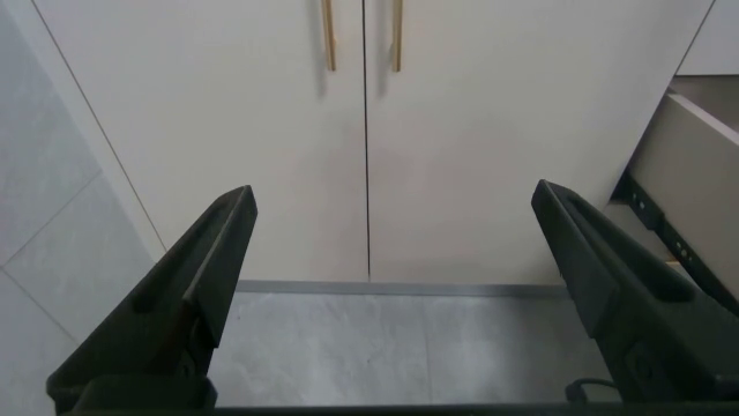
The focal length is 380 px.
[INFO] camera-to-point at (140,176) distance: 61.3 centimetres
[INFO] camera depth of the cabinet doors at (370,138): 55.0 centimetres
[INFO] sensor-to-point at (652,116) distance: 53.2 centimetres
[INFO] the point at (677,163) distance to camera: 48.6 centimetres
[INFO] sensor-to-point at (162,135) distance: 56.2 centimetres
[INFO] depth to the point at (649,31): 43.8 centimetres
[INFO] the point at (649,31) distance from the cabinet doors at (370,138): 36.9 centimetres
